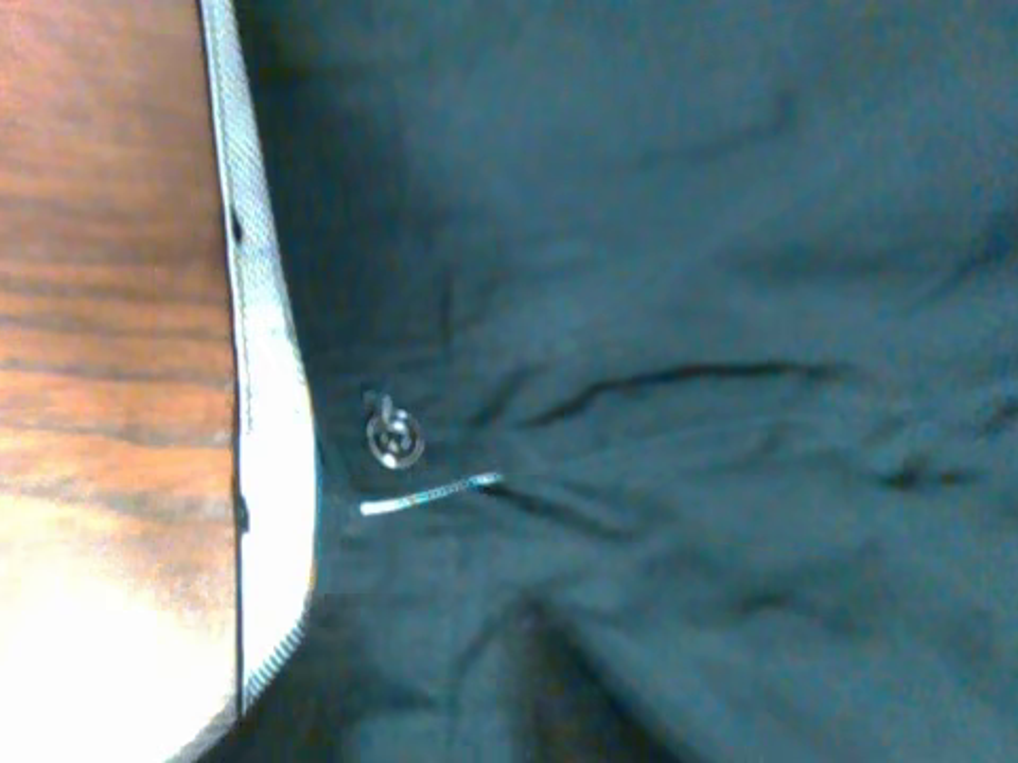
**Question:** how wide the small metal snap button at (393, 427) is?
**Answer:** Somewhere near 1.8 centimeters.

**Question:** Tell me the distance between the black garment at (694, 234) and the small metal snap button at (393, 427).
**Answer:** 12.4 centimeters or so.

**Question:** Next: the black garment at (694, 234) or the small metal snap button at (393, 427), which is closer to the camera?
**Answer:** Should be the small metal snap button.

